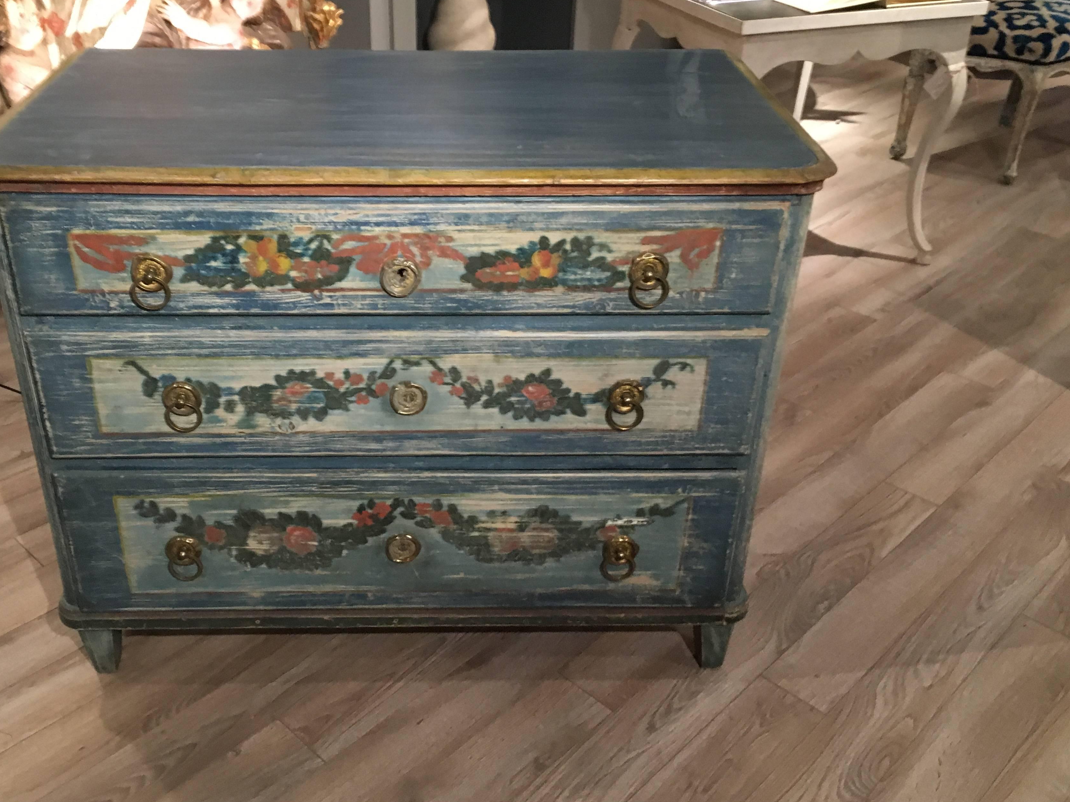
Edge to edge, the blue painted chest of drawers @ (400, 334) spans 3.4 ft.
The estimated length of the top drawer @ (398, 250) is 3.3 ft.
In this image, the depth of the blue painted chest of drawers @ (400, 334) is roughly 6.6 ft.
